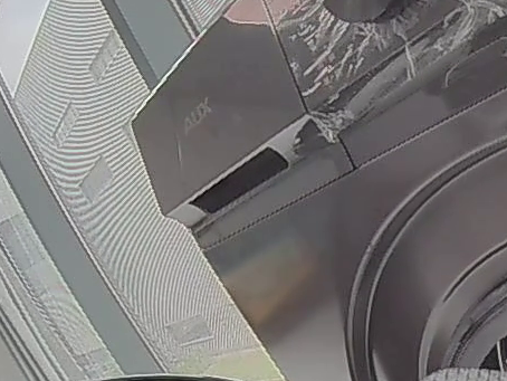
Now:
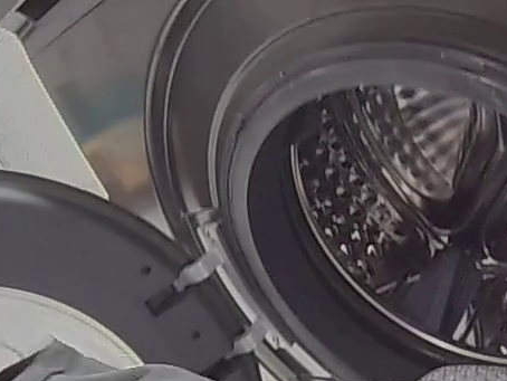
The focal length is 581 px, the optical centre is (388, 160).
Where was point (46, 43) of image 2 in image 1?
[224, 236]
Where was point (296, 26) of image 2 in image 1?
out of view
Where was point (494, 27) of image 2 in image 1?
out of view
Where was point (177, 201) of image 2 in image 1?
out of view
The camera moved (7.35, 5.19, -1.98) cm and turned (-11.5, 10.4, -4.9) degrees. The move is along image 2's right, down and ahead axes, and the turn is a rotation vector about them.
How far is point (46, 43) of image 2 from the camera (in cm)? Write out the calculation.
Same point in image 1: (224, 236)
Lens distortion: too large to triangulate
Depth by eye ~ 42.0 cm
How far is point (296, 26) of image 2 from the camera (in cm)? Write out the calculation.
Same point in image 1: out of view, so can't triangulate
Depth by eye ~ 30.7 cm
